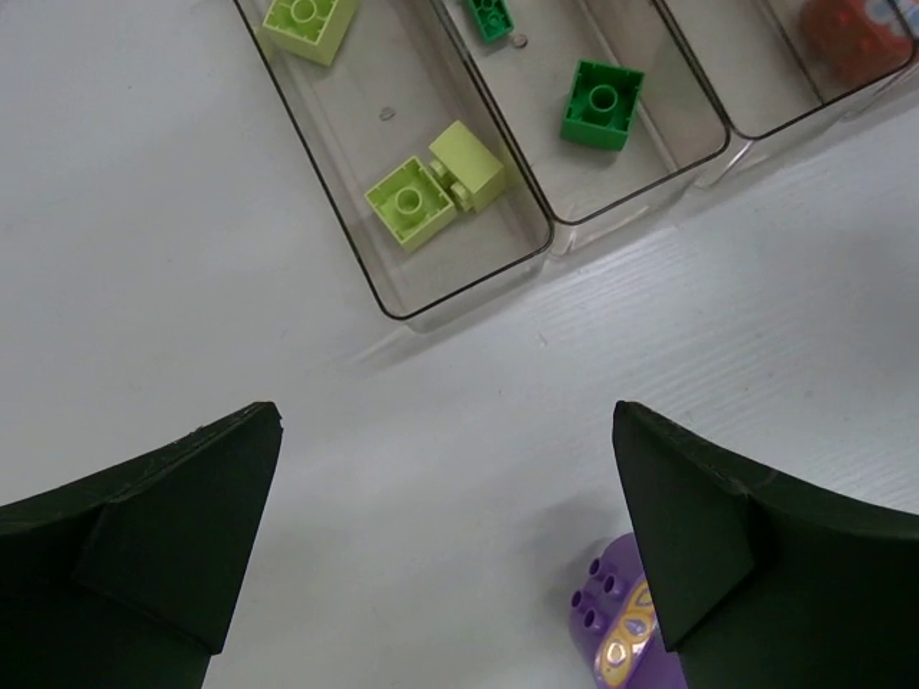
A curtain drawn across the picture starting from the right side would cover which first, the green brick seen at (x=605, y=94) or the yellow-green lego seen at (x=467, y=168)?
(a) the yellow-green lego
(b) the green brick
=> b
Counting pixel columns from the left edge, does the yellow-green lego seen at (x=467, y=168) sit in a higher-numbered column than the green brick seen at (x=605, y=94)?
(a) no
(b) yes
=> a
